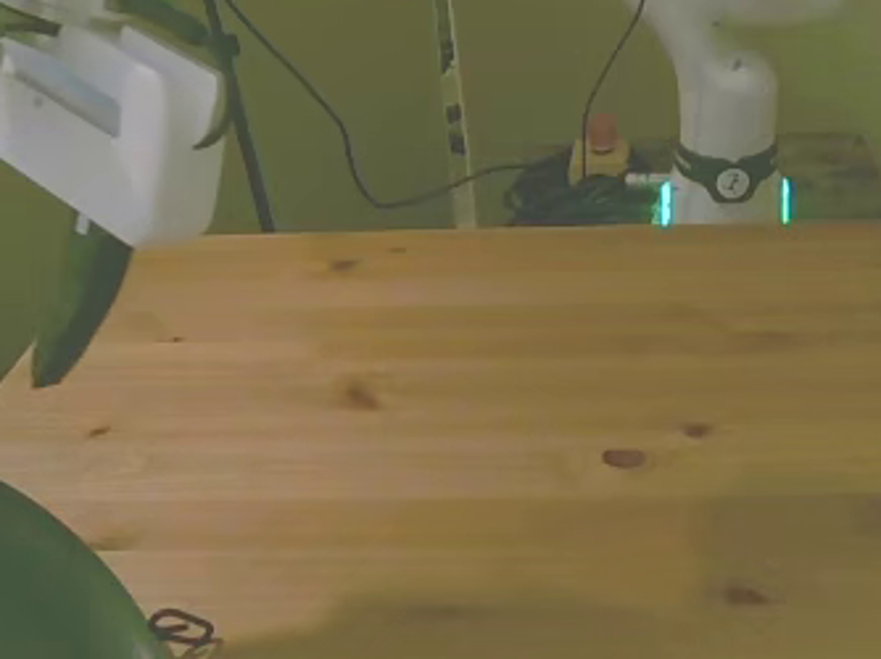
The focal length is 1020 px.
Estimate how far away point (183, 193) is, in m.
0.41
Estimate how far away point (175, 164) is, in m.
0.41
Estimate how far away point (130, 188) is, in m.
0.41
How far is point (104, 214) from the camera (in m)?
0.42
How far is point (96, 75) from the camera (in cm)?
40.8
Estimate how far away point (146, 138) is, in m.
0.40
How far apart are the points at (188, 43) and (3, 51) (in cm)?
9.7
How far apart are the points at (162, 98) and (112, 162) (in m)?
0.04
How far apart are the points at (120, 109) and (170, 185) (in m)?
0.04
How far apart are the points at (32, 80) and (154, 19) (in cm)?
6.4
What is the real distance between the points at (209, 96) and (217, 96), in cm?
0.4
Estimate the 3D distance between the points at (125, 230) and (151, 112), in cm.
5.1
